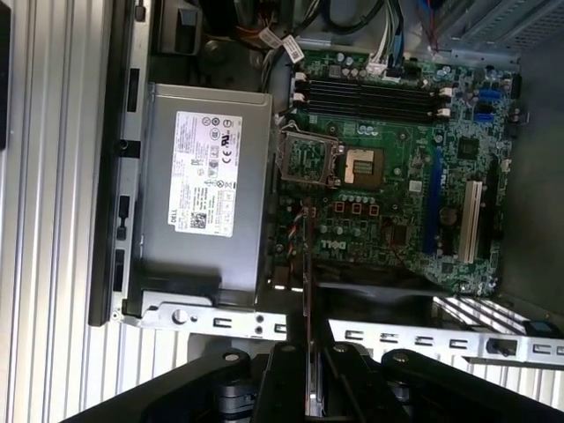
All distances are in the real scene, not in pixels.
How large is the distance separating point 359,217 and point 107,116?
10.05 inches

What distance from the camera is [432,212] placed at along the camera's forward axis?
1.217 ft

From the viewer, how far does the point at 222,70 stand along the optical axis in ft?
1.220

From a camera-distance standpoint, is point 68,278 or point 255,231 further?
point 68,278

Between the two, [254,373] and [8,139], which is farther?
[8,139]

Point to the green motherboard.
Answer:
[397,195]

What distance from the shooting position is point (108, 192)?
0.212 m

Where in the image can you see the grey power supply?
(204,195)

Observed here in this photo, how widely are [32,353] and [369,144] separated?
1.431 ft

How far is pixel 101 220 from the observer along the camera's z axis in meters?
0.212

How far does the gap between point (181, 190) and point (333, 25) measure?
0.867ft

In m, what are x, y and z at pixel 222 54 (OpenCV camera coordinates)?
(-0.064, -0.172, 0.370)

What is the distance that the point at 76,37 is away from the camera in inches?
14.83

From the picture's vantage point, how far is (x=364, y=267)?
0.991 ft

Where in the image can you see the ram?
(307, 282)

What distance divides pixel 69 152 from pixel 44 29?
5.38 inches

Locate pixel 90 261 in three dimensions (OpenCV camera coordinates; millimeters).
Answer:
(-213, 51, 383)

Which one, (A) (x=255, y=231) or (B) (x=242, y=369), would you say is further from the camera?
(A) (x=255, y=231)

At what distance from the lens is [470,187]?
36.3 centimetres

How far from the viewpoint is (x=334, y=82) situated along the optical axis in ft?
1.177
